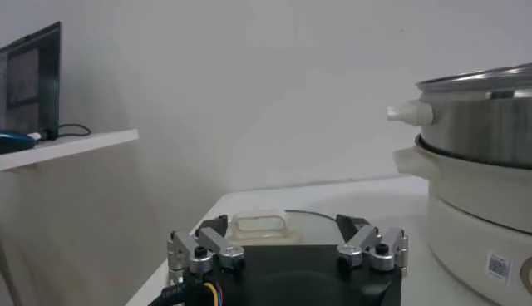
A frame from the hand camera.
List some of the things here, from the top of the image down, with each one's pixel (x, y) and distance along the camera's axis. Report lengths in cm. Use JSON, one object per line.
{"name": "black laptop", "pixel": [30, 65], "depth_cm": 64.2}
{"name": "blue computer mouse", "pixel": [10, 141], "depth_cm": 35.3}
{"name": "white wall shelf", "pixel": [68, 145], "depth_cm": 37.7}
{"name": "white electric steamer pot", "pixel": [473, 148], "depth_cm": 23.6}
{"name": "beige plastic lid", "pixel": [273, 227], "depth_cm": 39.7}

